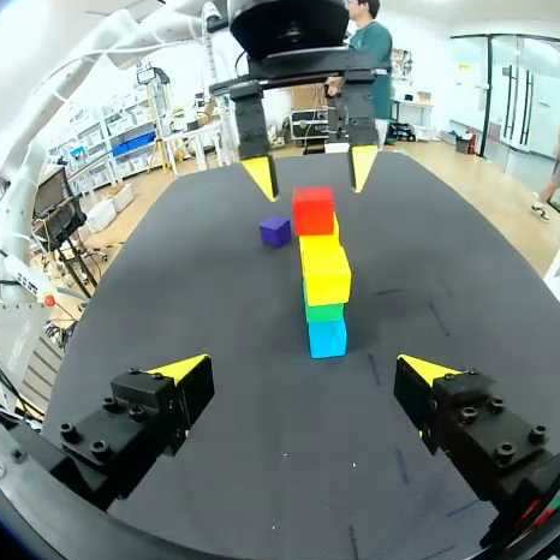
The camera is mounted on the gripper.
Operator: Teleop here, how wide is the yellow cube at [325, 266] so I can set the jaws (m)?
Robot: about 0.030 metres
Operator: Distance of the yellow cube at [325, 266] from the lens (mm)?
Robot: about 172 millimetres
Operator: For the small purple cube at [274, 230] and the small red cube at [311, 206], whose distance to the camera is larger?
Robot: the small purple cube
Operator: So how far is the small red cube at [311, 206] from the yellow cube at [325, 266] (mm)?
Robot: about 47 millimetres
